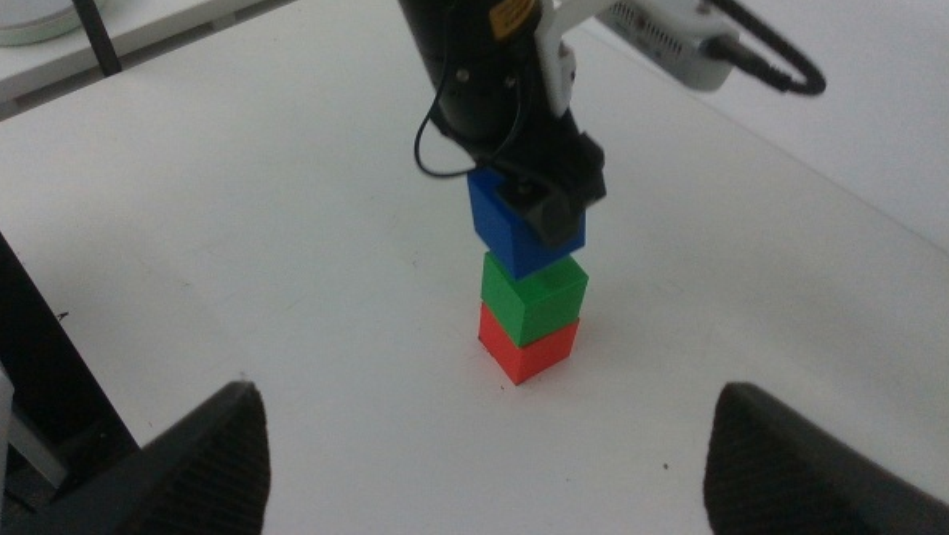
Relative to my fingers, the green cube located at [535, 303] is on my right.
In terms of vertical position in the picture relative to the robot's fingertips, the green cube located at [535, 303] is further up.
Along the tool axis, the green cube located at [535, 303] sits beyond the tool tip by 319 millimeters.
